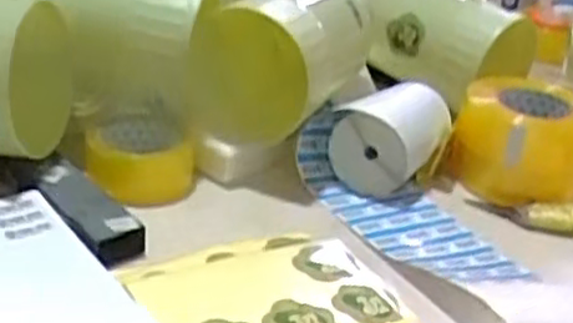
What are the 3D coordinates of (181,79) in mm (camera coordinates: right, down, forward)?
(-104, -81, 838)

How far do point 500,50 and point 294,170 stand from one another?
0.908ft

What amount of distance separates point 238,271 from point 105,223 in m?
0.11

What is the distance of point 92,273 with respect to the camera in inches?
25.26

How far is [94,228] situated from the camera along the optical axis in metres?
0.67

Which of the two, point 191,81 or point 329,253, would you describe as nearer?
point 329,253

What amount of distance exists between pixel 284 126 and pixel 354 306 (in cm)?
48.3

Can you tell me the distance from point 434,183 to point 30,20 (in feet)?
1.35

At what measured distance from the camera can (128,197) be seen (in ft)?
2.56

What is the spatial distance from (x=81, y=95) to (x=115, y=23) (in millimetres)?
120

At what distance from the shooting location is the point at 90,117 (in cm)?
83.8

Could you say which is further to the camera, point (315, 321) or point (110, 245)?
point (110, 245)

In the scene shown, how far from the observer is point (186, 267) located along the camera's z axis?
665 millimetres

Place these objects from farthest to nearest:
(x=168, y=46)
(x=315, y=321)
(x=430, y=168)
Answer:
(x=430, y=168), (x=168, y=46), (x=315, y=321)

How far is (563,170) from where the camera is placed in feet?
2.71

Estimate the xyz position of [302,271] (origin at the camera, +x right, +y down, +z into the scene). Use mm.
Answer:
(12, 85, 658)

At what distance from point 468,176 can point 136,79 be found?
1.117 ft

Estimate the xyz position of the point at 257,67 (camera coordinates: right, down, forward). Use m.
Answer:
(-0.032, -0.103, 0.928)

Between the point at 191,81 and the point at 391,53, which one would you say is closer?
the point at 191,81

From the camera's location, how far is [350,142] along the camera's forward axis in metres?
0.80

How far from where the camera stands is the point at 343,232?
0.75m

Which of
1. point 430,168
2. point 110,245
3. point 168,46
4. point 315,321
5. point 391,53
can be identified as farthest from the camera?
point 391,53

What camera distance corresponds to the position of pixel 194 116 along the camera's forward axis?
0.92 m
